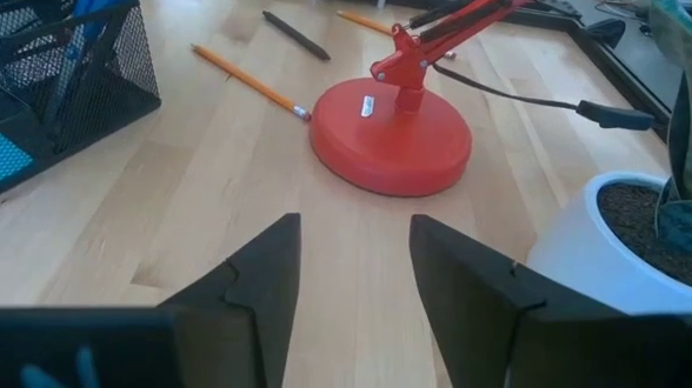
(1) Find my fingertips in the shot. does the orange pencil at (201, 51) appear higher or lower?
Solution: Higher
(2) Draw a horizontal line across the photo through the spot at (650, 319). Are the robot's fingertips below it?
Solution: No
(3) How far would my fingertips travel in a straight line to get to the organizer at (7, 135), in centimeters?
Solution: Approx. 27.6 cm
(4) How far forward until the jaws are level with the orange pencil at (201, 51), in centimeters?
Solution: Approx. 36.6 cm
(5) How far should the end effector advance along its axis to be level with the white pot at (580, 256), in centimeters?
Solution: Approx. 9.8 cm
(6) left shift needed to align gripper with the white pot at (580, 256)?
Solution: No
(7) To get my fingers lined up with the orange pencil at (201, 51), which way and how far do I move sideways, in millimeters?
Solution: 141 mm to the left
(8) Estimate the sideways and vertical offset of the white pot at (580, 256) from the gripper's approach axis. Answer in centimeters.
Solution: 14.4 cm to the right, 6.6 cm down
